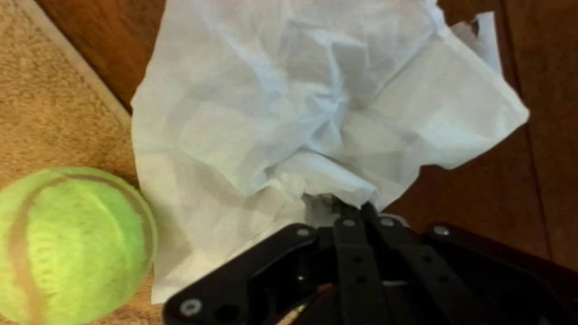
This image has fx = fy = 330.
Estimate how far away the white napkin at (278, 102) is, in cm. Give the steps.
True span ≈ 14.0 cm
Edge pixels: (136, 163), (449, 30)
Apparent span = √((449 - 136)² + (163 - 30)²) = 340 px
Distance from the camera = focal length · true span / apparent span = 330 · 14.0 / 340 = 13.6 cm
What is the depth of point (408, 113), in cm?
13.2
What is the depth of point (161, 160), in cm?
14.5
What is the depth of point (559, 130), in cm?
15.3
